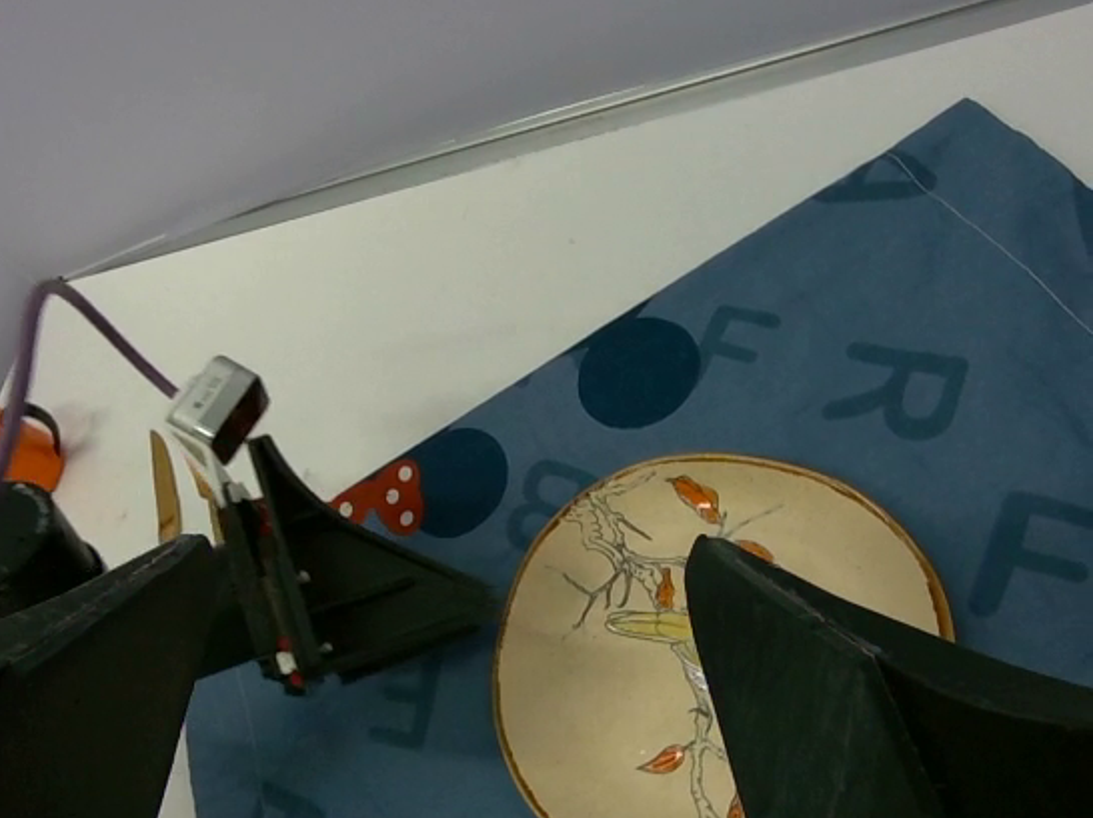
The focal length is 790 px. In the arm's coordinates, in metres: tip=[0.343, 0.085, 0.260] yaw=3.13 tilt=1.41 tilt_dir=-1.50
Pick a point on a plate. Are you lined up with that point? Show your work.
Plate: pixel (603, 665)
Going straight down, the gripper lands at: (737, 749)
Offset right in the picture ≈ -0.054 m
Offset up in the picture ≈ 0.042 m
Picture right, in the arm's axes = (cos(yaw), sin(yaw)) = (cos(3.13), sin(3.13)) = (-1.000, 0.012)
Picture up, in the arm's axes = (-sin(yaw), cos(yaw)) = (-0.012, -1.000)
Move = offset right * picture right + offset up * picture up = -0.054 * (-1.000, 0.012) + 0.042 * (-0.012, -1.000) = (0.053, -0.043) m
Target = tip + move = (0.343, 0.085) + (0.053, -0.043) = (0.396, 0.042) m
Distance to move = sqrt(0.053^2 + (-0.043)^2) = 0.068 m
Lined up (within 0.02 m)? 0.068 >= 0.02, so no
